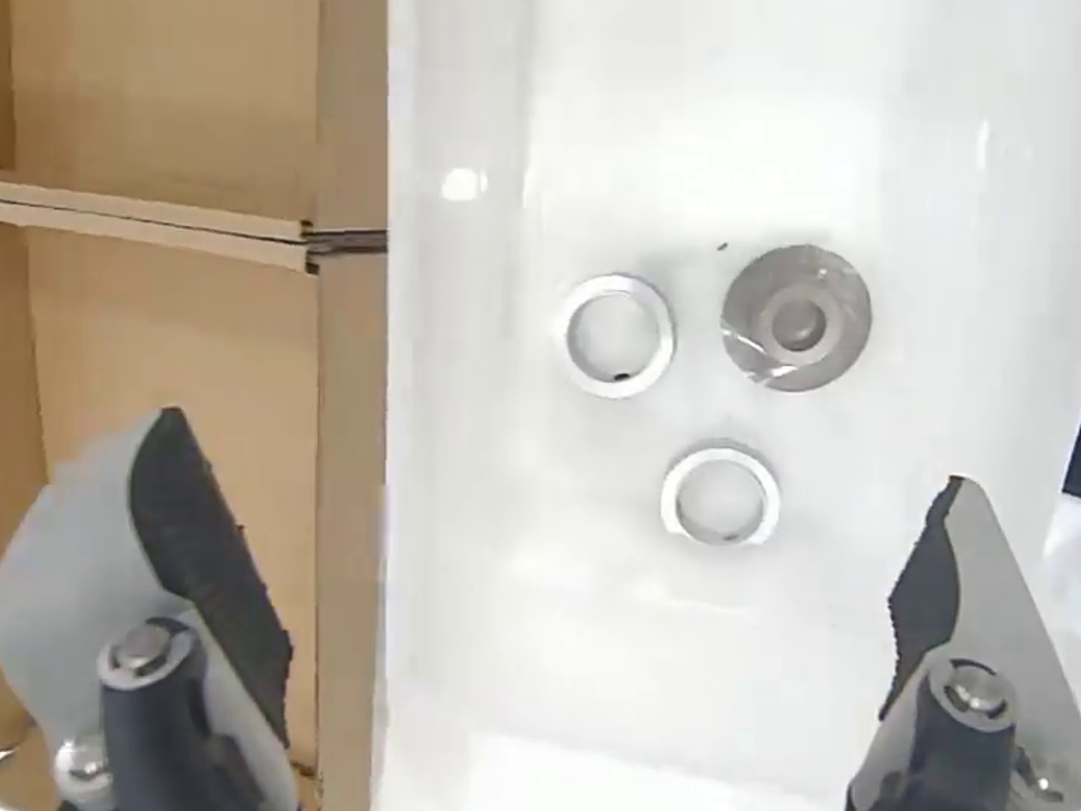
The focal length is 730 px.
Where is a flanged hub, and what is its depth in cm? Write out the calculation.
Pixel: (797, 321)
Endpoints: (749, 375), (843, 258)
Size in the image = sqrt((843 - 749)**2 + (375 - 258)**2) = 150 px
Physical size ~ 5.5 cm
Depth = focal length * physical size / size in the image = 730 * 5.5 / 150 = 26.8 cm
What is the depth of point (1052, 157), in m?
0.250
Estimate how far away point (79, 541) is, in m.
0.082
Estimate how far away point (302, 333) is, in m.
0.333
